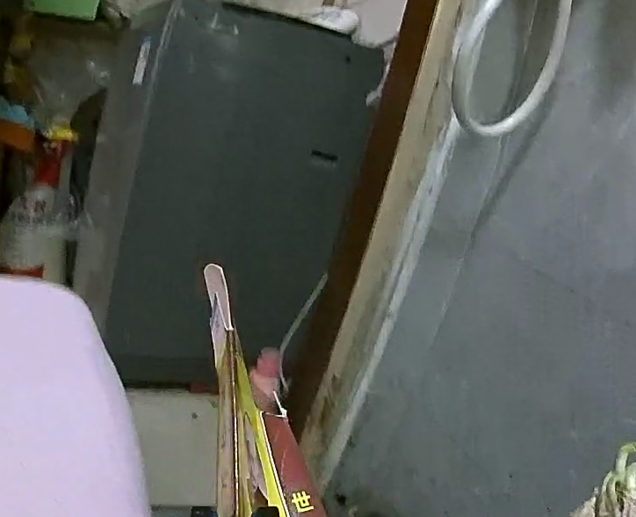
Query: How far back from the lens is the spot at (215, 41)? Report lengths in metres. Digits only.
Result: 0.967
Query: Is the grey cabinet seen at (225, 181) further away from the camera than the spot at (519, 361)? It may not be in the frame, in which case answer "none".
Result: yes
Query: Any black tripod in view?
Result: no
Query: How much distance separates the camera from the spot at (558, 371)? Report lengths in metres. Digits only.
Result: 0.663
